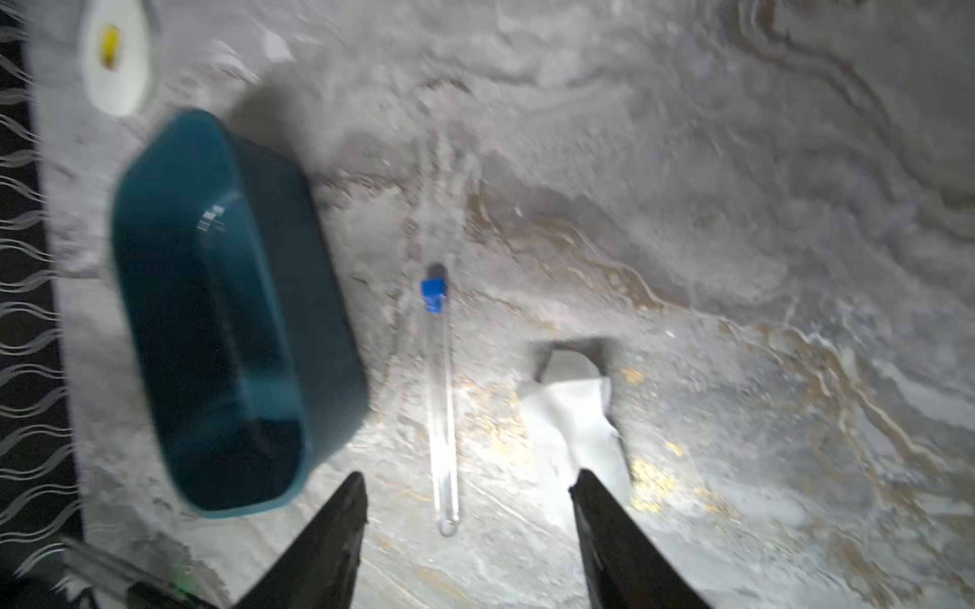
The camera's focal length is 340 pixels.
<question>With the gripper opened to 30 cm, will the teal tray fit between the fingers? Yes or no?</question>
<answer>yes</answer>
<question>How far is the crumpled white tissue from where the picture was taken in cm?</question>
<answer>18.2 cm</answer>
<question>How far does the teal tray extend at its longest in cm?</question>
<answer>24.3 cm</answer>
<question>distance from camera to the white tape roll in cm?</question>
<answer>35.6 cm</answer>
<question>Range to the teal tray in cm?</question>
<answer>28.1 cm</answer>
